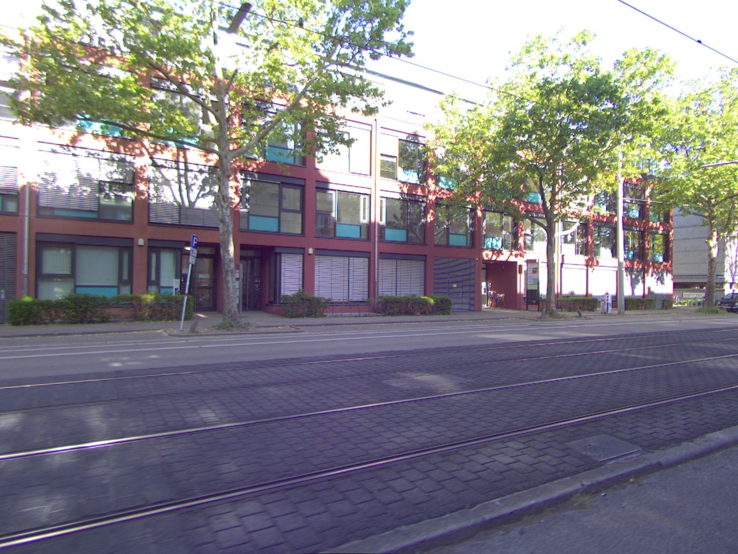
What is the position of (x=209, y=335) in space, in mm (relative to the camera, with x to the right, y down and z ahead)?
(-4495, 1584, 12589)

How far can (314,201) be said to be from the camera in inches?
878

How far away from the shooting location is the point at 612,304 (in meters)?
33.4

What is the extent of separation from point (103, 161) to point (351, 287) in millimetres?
12226

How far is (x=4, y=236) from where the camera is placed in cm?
1564

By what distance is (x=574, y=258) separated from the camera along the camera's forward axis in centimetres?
3316

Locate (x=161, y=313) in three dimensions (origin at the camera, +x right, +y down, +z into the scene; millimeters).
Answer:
(-8075, 1358, 17300)

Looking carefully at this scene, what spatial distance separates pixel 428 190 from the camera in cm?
2597

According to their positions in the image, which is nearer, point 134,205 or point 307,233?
point 134,205

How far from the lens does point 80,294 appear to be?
50.5 feet

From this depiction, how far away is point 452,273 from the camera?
27.0 m

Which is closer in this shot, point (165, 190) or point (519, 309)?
point (165, 190)

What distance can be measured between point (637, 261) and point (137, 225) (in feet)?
120

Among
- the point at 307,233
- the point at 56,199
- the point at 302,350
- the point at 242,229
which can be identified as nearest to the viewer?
the point at 302,350

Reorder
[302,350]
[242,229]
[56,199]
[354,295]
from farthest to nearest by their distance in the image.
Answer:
[354,295] → [242,229] → [56,199] → [302,350]

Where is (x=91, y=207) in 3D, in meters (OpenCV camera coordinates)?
(-10.79, -2.57, 17.21)

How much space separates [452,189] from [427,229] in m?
3.79

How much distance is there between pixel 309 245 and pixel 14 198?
11654 mm

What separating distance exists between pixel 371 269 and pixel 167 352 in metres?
15.4

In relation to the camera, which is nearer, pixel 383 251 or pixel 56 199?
pixel 56 199

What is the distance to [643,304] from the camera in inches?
1373

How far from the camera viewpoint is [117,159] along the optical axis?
17.6 m

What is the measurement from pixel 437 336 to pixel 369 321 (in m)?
6.03
